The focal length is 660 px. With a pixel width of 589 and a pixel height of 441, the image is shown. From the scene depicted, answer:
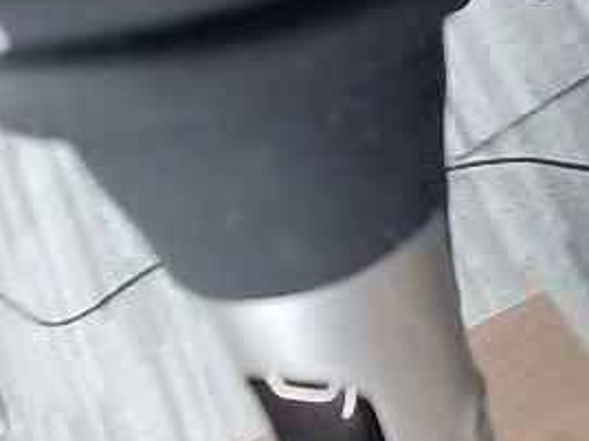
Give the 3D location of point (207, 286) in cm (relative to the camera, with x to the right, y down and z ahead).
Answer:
(-0.8, 0.6, 6.8)

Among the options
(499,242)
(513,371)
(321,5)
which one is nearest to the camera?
(321,5)

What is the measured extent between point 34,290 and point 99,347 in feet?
0.694

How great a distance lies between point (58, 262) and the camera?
126.7 cm

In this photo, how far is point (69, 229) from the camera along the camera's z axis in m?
1.234

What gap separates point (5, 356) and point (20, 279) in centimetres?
16.9

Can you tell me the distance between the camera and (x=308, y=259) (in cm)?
6.4

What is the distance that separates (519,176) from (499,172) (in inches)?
0.90

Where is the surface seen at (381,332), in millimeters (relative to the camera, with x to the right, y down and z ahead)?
(9, 11, 68)

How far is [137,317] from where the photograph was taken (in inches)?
44.32

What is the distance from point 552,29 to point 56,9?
0.633 m

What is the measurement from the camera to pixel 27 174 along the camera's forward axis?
1.306 m

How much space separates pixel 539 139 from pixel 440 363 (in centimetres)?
60.4

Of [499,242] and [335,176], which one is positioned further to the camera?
[499,242]

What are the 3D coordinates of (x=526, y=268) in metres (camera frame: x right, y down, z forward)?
(0.231, 0.051, 0.653)

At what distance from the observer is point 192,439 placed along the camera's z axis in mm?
1061

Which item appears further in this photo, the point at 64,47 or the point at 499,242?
the point at 499,242

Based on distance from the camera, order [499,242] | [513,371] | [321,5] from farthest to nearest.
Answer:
1. [499,242]
2. [513,371]
3. [321,5]

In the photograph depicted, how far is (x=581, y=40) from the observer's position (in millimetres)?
585

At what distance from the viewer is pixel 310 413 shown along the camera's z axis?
0.240 feet

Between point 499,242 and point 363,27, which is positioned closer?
point 363,27

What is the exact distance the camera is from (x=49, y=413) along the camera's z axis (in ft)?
4.387

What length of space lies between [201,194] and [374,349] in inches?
0.92
